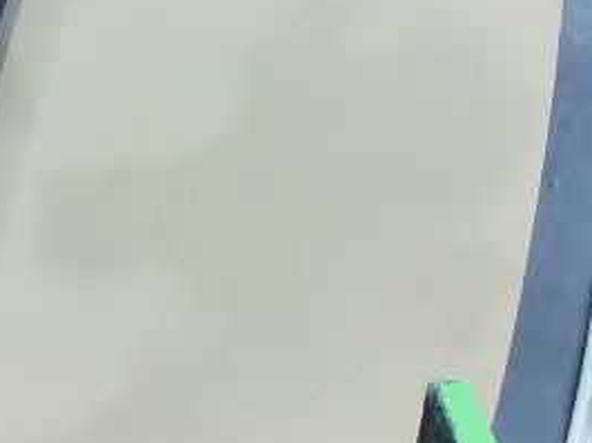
<question>In this picture, how far from the camera is the point at (x=297, y=388), in mm?</question>
<answer>About 312 mm.</answer>
<question>In this picture, how far from the camera is the point at (x=277, y=96), in mm?</question>
<answer>About 311 mm.</answer>
<question>In this picture, how far from the camera is the point at (x=259, y=217), in mm?</question>
<answer>About 307 mm.</answer>
<question>In this picture, how far from the camera is the point at (x=219, y=375), in mm?</question>
<answer>About 301 mm.</answer>
<question>In this picture, how far from the camera is the point at (x=555, y=366), in mm?</question>
<answer>About 1361 mm.</answer>
<question>In this picture, how far from the camera is the point at (x=403, y=208), in mm?</question>
<answer>About 331 mm.</answer>
<question>Now find how far the point at (x=297, y=388) is from the point at (x=219, y=375). Report lengths in mm.</question>
<answer>I'd say 32 mm.</answer>
